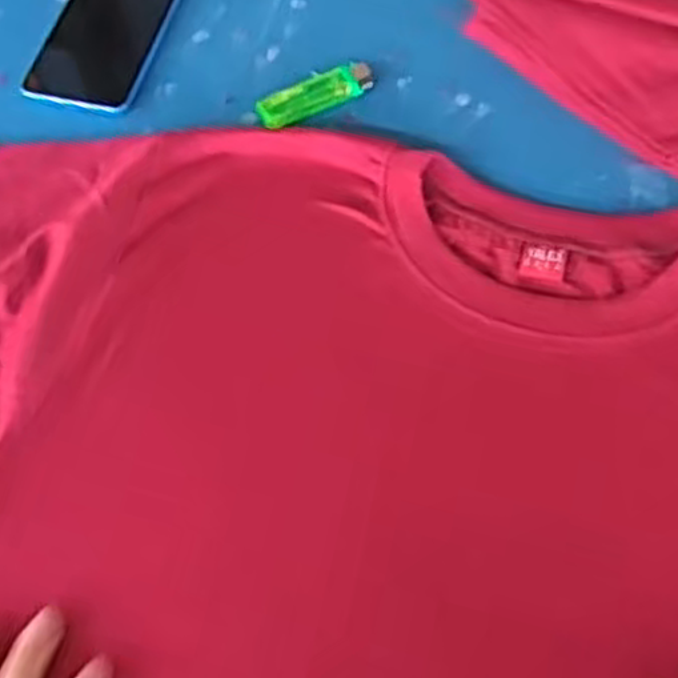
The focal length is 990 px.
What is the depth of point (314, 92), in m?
0.64
